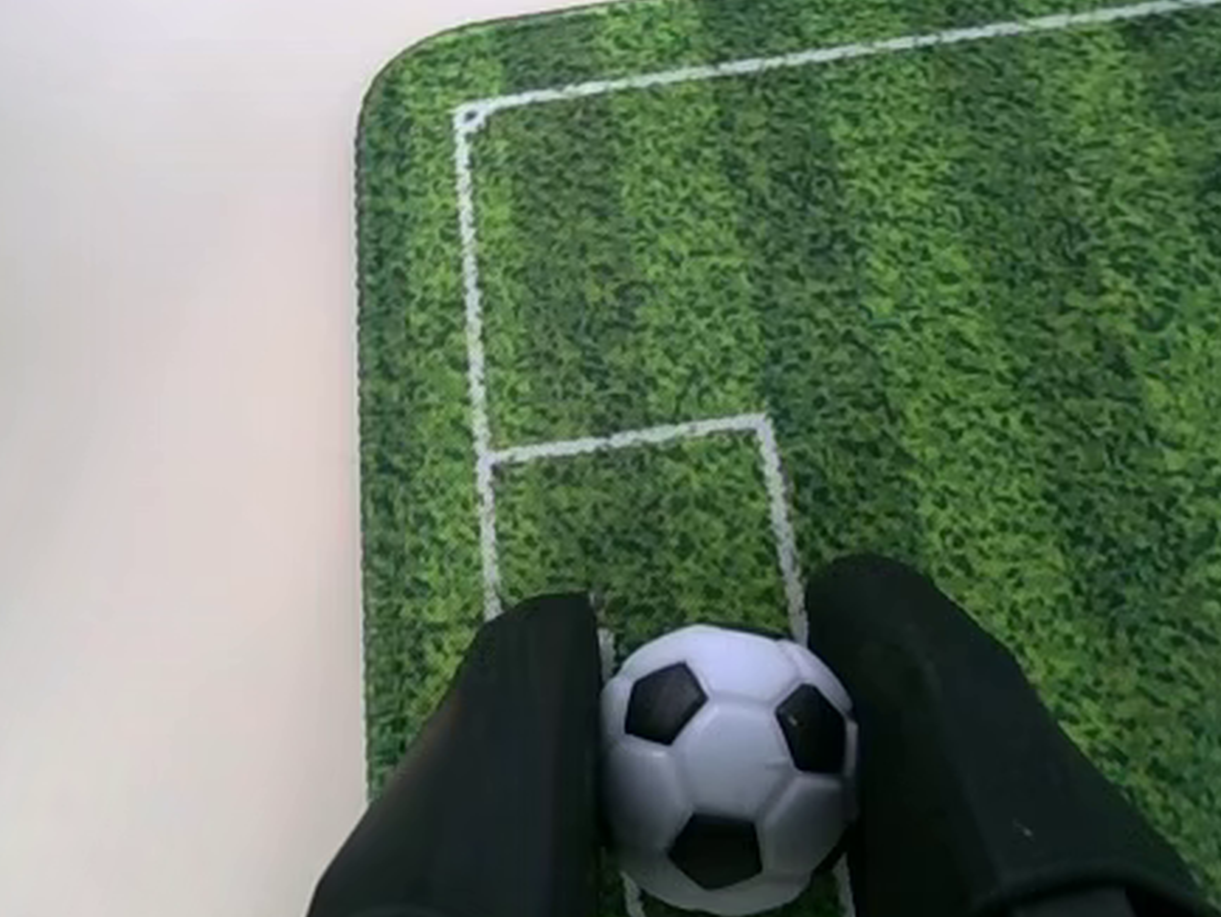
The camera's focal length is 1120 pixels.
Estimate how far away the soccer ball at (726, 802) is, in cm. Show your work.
Physical span ≈ 2.1 cm
Edges: (723, 915), (732, 631)
Apparent span = √((732 − 723)² + (915 − 631)²) = 284 px
Distance = focal length × physical span ÷ apparent span = 1120 × 2.1 ÷ 284 = 8.3 cm
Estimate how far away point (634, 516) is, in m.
0.111
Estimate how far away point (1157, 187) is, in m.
0.123
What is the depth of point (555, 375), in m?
0.117
